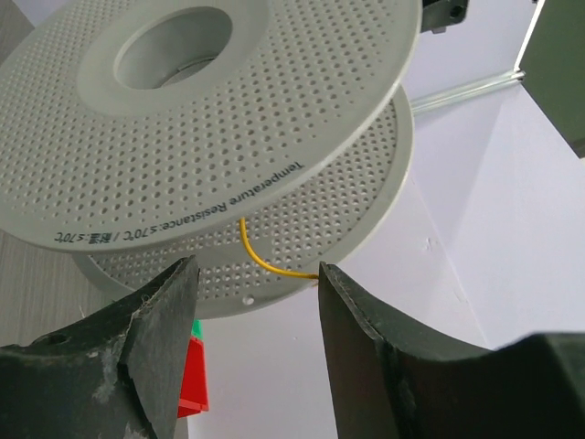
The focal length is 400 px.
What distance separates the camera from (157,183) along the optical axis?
124mm

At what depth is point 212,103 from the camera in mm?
136

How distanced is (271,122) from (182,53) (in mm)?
90

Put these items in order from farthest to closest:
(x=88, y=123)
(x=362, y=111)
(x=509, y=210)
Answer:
(x=509, y=210) > (x=88, y=123) > (x=362, y=111)

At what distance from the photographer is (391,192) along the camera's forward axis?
0.576 ft

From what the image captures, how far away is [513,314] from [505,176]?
31.8 cm

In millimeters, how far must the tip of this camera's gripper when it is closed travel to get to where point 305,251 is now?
28

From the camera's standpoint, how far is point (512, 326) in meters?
0.770

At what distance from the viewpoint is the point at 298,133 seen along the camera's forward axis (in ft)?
0.396

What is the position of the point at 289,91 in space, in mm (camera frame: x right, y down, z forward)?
(-1, -42, 131)

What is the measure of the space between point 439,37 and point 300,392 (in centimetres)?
78.8

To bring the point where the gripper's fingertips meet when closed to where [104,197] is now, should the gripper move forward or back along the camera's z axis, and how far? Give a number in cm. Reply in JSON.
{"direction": "back", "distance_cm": 2.4}

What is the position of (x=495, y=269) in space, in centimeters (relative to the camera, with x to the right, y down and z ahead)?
(40.9, 10.1, 82.7)

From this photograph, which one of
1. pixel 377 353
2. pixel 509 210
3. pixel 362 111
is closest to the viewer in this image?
pixel 377 353

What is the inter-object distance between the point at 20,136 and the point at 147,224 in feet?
0.276

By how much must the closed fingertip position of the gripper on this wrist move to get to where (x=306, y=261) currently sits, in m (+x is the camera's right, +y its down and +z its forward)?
(0.020, 0.000, 0.018)

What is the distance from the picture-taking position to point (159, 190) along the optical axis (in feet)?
0.396

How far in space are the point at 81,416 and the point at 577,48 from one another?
146.1cm

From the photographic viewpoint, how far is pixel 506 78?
101.1 centimetres

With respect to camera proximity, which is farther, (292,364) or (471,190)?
(471,190)

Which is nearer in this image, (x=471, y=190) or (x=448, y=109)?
(x=471, y=190)

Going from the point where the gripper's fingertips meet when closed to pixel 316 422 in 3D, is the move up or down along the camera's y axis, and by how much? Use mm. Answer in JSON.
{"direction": "down", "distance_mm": 361}

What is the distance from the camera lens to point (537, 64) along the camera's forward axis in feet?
3.764

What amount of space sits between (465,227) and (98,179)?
0.869 meters

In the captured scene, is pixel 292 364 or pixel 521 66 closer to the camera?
pixel 292 364

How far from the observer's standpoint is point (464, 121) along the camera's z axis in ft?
3.345

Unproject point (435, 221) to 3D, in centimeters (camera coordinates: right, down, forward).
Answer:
(31.3, 0.5, 89.7)
